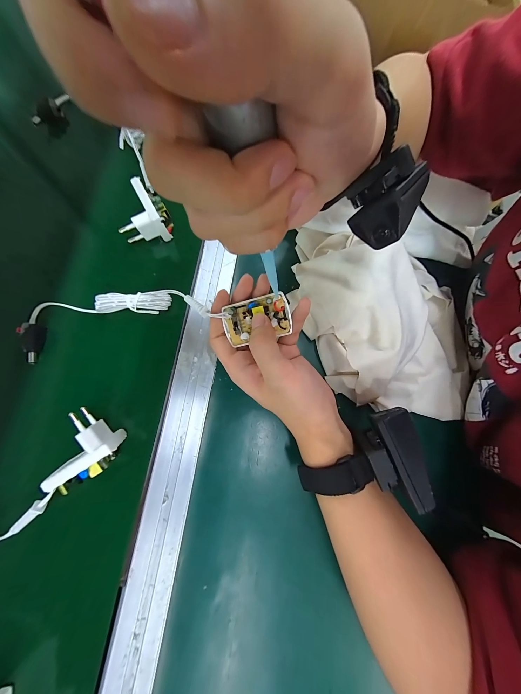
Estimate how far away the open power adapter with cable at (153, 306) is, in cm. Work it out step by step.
Edge pixels: (18, 333), (290, 312)
Physical size ≈ 25.9 cm
Apparent size = √((290 - 18)² + (333 - 312)²) = 273 px
Focal length ≈ 230 px
Distance = focal length × physical size / apparent size = 230 × 25.9 / 273 = 21.8 cm
